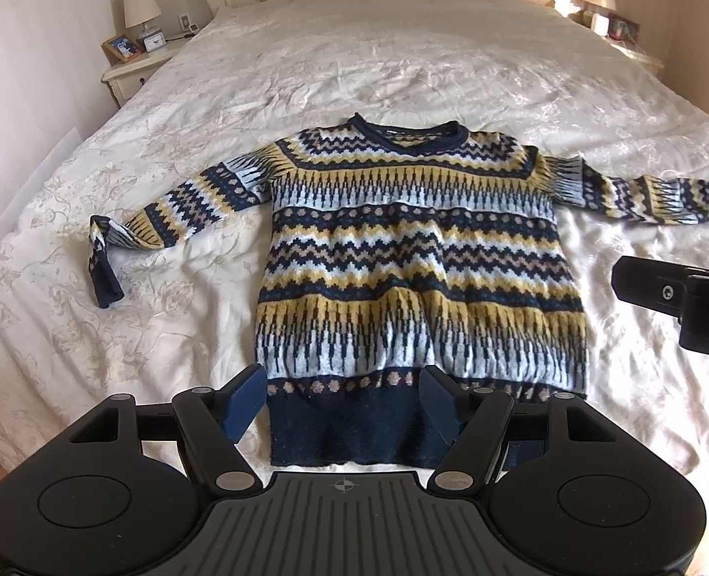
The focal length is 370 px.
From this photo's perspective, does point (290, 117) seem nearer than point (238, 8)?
Yes

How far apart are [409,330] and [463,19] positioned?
1.25m

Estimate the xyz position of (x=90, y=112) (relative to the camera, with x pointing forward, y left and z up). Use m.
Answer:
(1.253, 1.224, 0.817)

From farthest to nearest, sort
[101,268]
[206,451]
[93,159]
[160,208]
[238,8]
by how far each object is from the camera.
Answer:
[238,8]
[93,159]
[160,208]
[101,268]
[206,451]

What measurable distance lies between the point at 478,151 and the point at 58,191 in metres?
0.76

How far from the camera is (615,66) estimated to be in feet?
2.67

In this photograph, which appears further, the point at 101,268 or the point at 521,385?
the point at 101,268

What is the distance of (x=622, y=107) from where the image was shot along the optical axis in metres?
0.66

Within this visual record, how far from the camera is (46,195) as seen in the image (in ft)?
1.65

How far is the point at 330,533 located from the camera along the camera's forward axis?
0.162 feet

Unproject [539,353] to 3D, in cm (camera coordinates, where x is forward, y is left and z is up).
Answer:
(33.8, -18.6, -6.6)

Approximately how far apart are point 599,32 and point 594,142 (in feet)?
4.94

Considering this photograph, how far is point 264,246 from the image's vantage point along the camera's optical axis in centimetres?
45.1

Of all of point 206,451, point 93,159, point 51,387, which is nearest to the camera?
point 206,451

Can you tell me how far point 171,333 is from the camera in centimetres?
37.5

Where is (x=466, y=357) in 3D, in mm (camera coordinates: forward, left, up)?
(336, -106, -65)

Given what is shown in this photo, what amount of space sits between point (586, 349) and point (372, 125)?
479 mm

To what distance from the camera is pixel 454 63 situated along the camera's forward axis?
2.596 feet

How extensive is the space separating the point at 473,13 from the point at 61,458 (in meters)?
1.53

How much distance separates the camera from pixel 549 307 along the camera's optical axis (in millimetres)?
371

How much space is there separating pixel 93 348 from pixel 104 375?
0.04 metres

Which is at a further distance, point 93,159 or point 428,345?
point 93,159

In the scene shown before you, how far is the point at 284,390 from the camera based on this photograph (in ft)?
1.09
